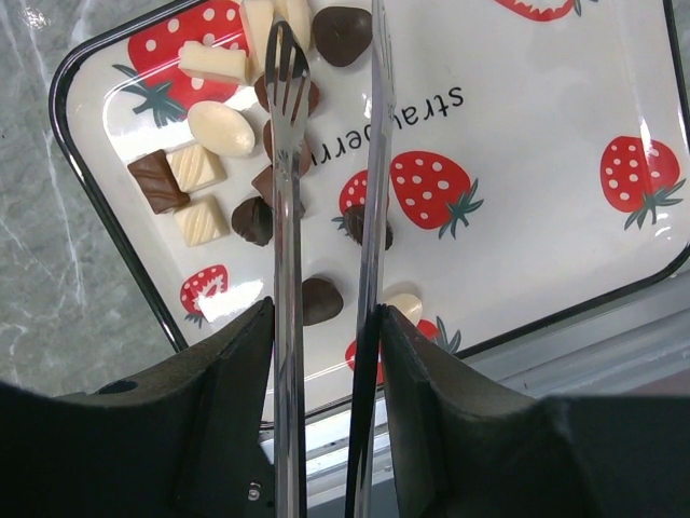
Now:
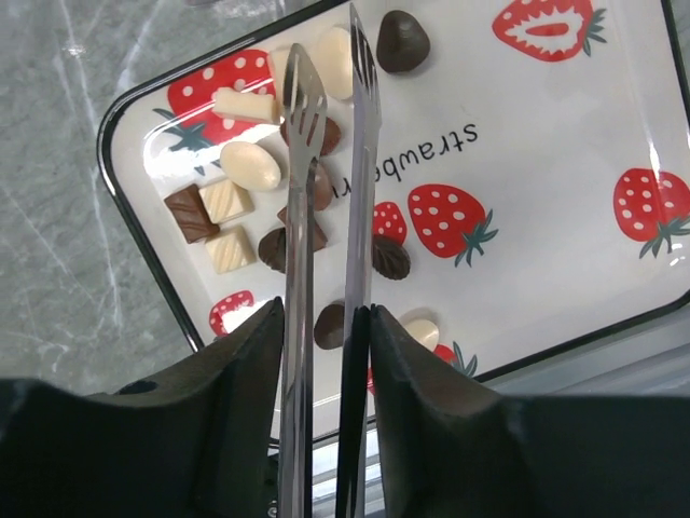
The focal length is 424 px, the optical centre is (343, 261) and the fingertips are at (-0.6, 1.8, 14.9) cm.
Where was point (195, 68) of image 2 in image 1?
[159, 19]
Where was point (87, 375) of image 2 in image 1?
[49, 357]
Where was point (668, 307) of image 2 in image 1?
[652, 278]
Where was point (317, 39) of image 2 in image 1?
out of view
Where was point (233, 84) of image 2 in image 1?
[201, 39]
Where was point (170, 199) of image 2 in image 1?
[134, 165]
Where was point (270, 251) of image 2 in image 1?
[244, 222]
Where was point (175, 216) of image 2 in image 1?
[140, 184]
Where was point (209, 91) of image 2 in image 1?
[175, 45]
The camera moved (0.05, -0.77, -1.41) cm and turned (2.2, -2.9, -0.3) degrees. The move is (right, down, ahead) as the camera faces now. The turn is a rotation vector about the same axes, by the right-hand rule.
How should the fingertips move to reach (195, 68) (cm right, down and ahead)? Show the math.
In image 1: (159, 19)
Lens distortion: small
With the camera's turn undone = (159, 19) rotated by (-2.2, 2.9, 0.3) degrees = (189, 44)
Shift in y = 44 − 68 = -24 px
Pixels from centre = 44 − 261 = -217 px
Depth = (focal length × move down − pixels from centre × move ahead) ÷ shift = (424 × (-0.77) − (-217) × (-1.41)) ÷ (-24) = (-326.48 − 305.97) ÷ (-24) = -632.45 ÷ (-24) = 26.4 cm
Right of the camera ≈ -9.3 cm
Down from the camera ≈ -12.1 cm
From the fingertips = (right, down, depth) − fingertips = (-9.3, -12.1, 26.4) − (-0.6, 1.8, 14.9) = (-8.7, -13.9, 11.5) cm
If I closed now, would that point be between the fingertips? no
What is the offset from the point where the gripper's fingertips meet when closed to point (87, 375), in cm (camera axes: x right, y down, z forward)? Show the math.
In image 1: (49, 357)
Lens distortion: small, but there's too little parallax to triangulate reliably
Estimated depth ≈ 31.6 cm
Right of the camera ≈ -19.3 cm
Down from the camera ≈ 8.6 cm
From the fingertips = (right, down, depth) − fingertips = (-19.3, 8.6, 31.6) − (-0.6, 1.8, 14.9) = (-18.7, 6.8, 16.7) cm
If I closed now, would that point be between the fingertips? no
